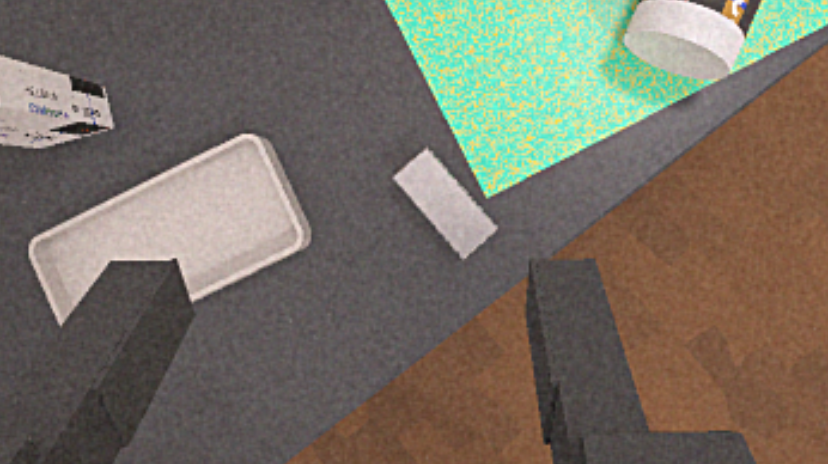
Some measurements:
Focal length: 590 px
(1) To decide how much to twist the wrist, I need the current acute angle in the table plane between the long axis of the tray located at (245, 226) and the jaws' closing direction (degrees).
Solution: 25
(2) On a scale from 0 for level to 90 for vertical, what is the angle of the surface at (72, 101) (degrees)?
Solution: 90
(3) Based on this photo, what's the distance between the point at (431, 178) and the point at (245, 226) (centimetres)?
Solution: 10
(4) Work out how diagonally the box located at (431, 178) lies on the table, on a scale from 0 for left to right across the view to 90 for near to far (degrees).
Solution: 49
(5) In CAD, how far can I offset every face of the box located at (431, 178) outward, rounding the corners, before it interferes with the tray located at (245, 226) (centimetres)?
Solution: 5
